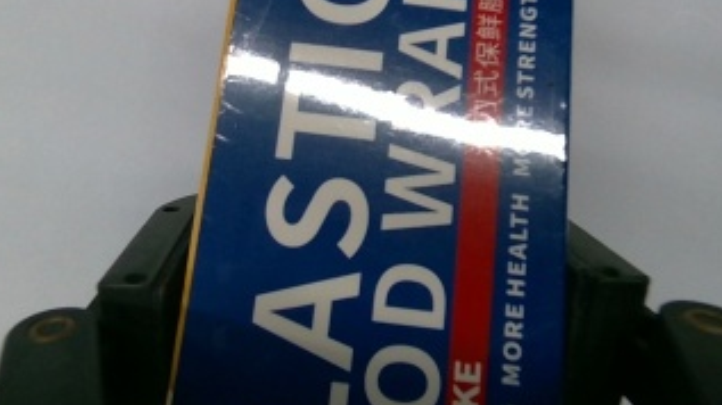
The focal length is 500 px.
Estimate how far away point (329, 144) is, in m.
0.06
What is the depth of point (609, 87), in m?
0.13
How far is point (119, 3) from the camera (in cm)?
13.6
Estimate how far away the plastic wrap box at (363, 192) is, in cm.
6.1
